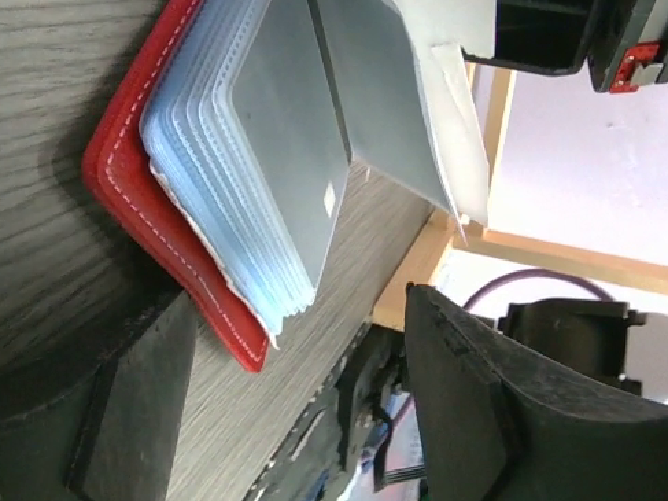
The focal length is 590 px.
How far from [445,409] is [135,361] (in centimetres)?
5.6

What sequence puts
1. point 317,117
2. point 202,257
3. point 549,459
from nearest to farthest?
point 549,459
point 202,257
point 317,117

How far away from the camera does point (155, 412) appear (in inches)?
4.56

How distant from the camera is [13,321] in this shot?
0.329ft

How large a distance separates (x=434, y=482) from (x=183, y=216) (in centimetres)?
7.5

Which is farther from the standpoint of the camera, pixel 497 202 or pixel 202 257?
pixel 497 202

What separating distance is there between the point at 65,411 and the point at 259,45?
0.083 m

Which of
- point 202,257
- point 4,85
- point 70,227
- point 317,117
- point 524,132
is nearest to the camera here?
point 4,85

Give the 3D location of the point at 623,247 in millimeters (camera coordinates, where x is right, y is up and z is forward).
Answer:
(308, 3, 646)

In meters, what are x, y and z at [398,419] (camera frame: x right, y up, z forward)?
(0.045, -0.120, 0.430)

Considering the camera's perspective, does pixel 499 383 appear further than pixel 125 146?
No

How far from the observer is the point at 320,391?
294mm

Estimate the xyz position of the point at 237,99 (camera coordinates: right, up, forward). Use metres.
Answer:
(-0.019, 0.030, 0.116)

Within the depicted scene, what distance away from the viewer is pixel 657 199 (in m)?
0.614

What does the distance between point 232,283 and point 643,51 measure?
4.66 inches

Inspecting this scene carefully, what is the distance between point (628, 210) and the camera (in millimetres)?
629

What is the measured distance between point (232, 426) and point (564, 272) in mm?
320

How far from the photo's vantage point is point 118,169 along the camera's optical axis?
10.7 centimetres

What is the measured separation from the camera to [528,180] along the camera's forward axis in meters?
0.653

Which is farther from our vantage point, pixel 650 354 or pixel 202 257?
pixel 650 354

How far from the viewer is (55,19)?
0.094 m

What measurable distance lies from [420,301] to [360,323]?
209 millimetres

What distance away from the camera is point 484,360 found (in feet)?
0.308
